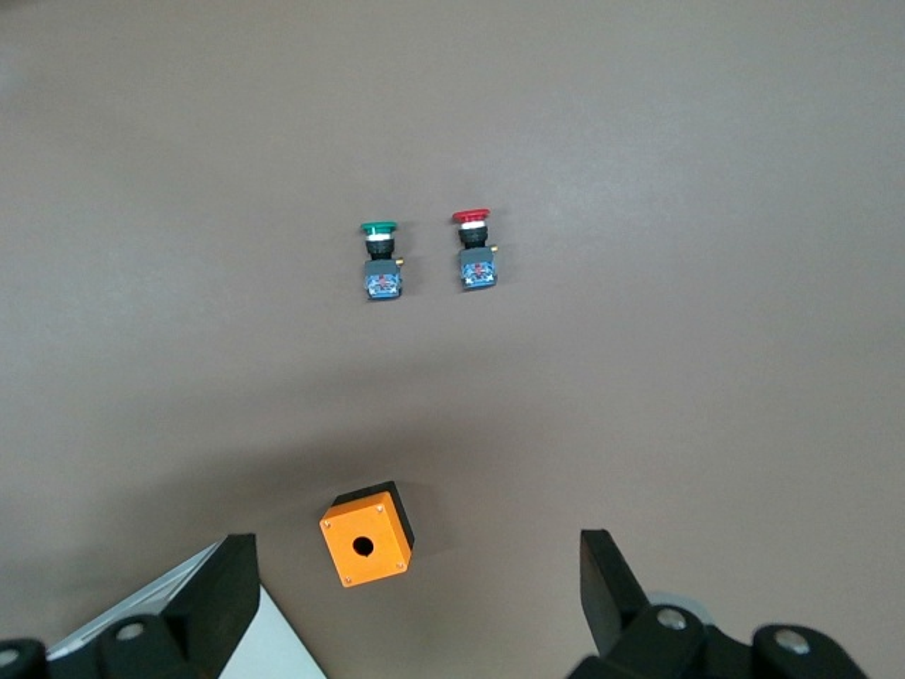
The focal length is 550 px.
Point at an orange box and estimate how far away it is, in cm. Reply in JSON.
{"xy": [365, 529], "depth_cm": 56.2}
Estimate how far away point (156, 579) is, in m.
0.658
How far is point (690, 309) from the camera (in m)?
0.570
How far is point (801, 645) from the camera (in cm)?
9.3
